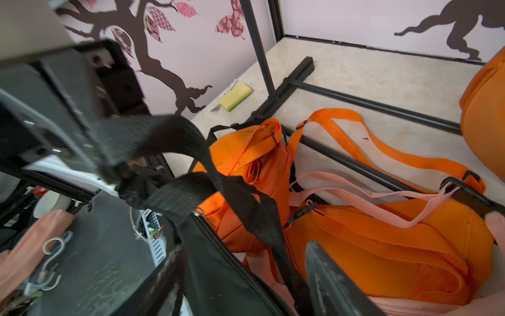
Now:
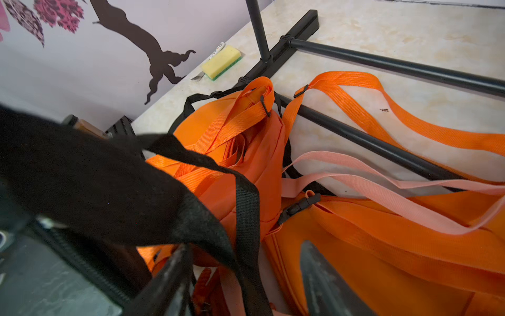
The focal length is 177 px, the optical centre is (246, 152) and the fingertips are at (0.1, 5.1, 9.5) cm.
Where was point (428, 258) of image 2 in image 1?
[390, 244]
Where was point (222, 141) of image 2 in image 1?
[242, 164]
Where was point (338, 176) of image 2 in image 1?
[330, 189]
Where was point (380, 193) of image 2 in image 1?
[358, 202]
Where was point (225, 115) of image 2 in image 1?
[245, 145]
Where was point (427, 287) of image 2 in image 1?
[390, 264]
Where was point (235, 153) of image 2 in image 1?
[252, 173]
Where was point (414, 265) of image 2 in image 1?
[381, 250]
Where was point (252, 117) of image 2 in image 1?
[266, 147]
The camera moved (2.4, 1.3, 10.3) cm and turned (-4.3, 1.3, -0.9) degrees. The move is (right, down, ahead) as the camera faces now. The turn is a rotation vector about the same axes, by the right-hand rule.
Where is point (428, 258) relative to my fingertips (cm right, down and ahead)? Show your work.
Same point in image 1: (390, 244)
Lens distortion: small
Corrected for the turn = (390, 244) rotated by (4.3, -1.3, 0.9) degrees = (377, 228)
Disparity in x = 377 - 428 = -51 px
Pixels from centre = 377 - 246 = 131 px
Depth = (focal length * move right - pixels from centre * move ahead) / disparity = (177 * 2.4 - 131 * 10.3) / (-51) = (424.8 - 1349.3) / (-51) = -924.5 / (-51) = 18.1 cm
Right of the camera ≈ 18.7 cm
Down from the camera ≈ 10.2 cm
From the fingertips = (right, down, depth) - fingertips = (18.7, 10.2, 18.1) - (0.1, 5.1, 9.5) = (18.6, 5.1, 8.6) cm
If I closed now, would that point be between the fingertips? no
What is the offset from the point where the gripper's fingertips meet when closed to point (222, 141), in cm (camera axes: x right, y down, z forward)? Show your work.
Same point in image 1: (242, 164)
Lens distortion: small
Corrected for the turn = (242, 164) rotated by (4.3, -1.3, 0.9) degrees = (238, 151)
Disparity in x = 238 - 222 = 16 px
Pixels from centre = 238 - 246 = -8 px
Depth = (focal length * move right - pixels from centre * move ahead) / disparity = (177 * 2.4 - (-8) * 10.3) / 16 = (424.8 - (-82.4)) / 16 = 507.2 / 16 = 31.7 cm
Right of the camera ≈ -4.3 cm
Down from the camera ≈ -1.8 cm
From the fingertips = (right, down, depth) - fingertips = (-4.3, -1.8, 31.7) - (0.1, 5.1, 9.5) = (-4.4, -6.9, 22.2) cm
If I closed now, would that point be between the fingertips? no
